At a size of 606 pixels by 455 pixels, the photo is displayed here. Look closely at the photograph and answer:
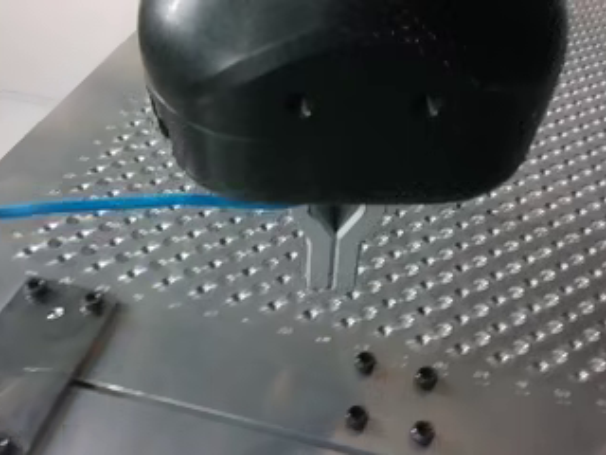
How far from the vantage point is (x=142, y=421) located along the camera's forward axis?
0.814ft

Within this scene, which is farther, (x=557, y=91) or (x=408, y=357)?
(x=557, y=91)

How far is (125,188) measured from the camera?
14.45 inches

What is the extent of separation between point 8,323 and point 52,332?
22mm

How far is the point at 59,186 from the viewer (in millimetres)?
361

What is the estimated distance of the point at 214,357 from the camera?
278mm

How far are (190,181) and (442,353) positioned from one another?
19.2 cm

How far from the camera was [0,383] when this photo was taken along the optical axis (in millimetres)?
251

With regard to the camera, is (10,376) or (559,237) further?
(559,237)

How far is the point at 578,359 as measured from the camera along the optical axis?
301 millimetres

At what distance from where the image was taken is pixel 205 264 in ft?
1.061

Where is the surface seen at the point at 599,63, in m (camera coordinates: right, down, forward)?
(0.293, -0.162, 0.584)

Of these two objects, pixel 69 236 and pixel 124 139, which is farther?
pixel 124 139

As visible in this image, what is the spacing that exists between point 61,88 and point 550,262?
156.1cm

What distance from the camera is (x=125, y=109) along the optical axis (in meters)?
0.438

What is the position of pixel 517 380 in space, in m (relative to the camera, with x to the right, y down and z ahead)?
(0.106, 0.075, 0.287)

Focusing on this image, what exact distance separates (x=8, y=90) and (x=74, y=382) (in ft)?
5.417
